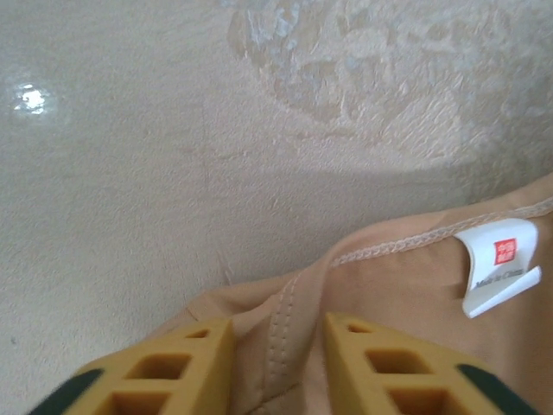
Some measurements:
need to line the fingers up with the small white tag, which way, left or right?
right

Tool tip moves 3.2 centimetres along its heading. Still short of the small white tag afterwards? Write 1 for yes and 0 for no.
0

